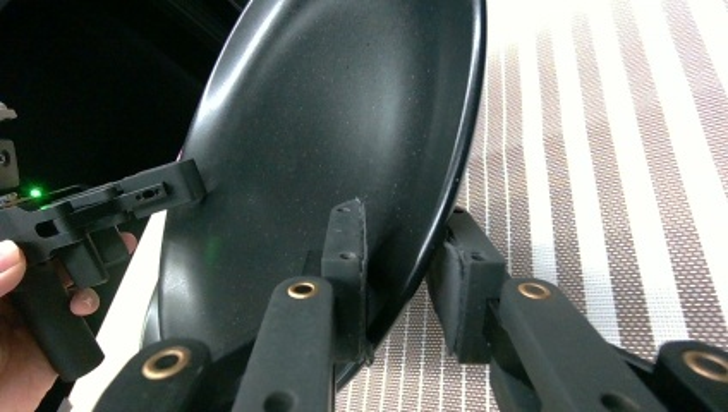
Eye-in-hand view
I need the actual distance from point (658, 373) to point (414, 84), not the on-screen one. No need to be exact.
Roughly 9 cm
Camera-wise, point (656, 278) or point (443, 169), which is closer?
Point (443, 169)
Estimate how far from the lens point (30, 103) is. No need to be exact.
Roughly 118 cm
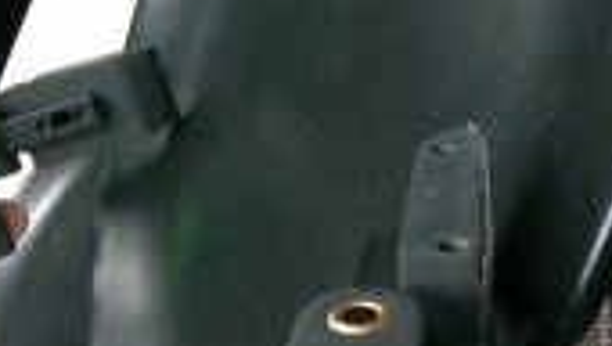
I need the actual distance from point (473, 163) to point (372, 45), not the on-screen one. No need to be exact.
Roughly 9 cm
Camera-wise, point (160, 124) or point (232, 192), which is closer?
Point (232, 192)
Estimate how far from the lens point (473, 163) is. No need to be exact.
Roughly 9 cm
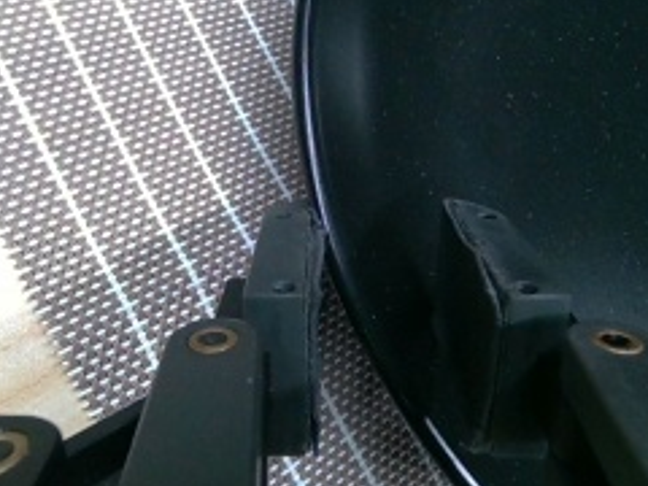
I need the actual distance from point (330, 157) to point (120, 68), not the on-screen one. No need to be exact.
Roughly 5 cm
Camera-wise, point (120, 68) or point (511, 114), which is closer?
Point (120, 68)
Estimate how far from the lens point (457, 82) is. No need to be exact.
Roughly 14 cm
